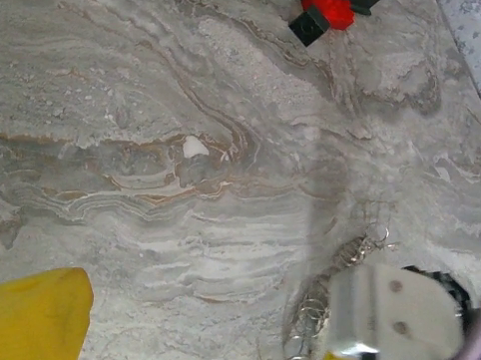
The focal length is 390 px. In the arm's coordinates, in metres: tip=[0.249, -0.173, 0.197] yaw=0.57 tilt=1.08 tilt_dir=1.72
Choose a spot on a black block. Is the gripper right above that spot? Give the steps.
Black block: at (309, 25)
Going straight down, the gripper lands at: (93, 322)
Error right in the picture ≈ 0.148 m
Error up in the picture ≈ 0.292 m
Picture right, in the arm's axes = (cos(yaw), sin(yaw)) = (cos(0.57), sin(0.57)) = (0.842, 0.540)
Picture up, in the arm's axes = (-sin(yaw), cos(yaw)) = (-0.540, 0.842)
Move = error right * picture right + error up * picture up = 0.148 * (0.842, 0.540) + 0.292 * (-0.540, 0.842) = (-0.033, 0.326) m
Target = tip + move = (0.249, -0.173) + (-0.033, 0.326) = (0.216, 0.153) m
Length of the move = sqrt((-0.033)^2 + 0.326^2) = 0.328 m
Lined up (within 0.02 m)? 0.328 >= 0.02, so no
